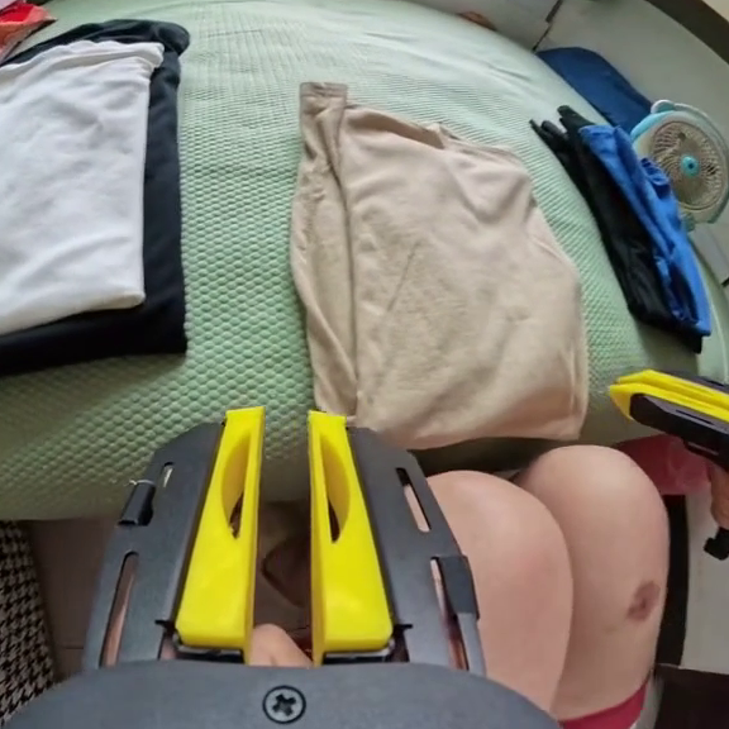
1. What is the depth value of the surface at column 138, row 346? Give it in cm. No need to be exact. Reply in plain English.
The depth of the surface at column 138, row 346 is 22 cm.
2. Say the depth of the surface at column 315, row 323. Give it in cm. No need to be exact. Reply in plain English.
Measured from the camera, the surface at column 315, row 323 is 29 cm away.
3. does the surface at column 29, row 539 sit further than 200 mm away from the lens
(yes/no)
yes
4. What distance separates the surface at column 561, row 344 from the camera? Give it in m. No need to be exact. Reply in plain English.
The camera sees the surface at column 561, row 344 at a depth of 0.37 m.
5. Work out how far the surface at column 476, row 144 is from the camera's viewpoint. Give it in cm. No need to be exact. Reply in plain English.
Looking through the camera, the surface at column 476, row 144 is about 49 cm away.
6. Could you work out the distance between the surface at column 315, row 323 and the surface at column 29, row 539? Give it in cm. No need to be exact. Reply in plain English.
Taking depth into account, the surface at column 315, row 323 and the surface at column 29, row 539 are 72 cm apart.
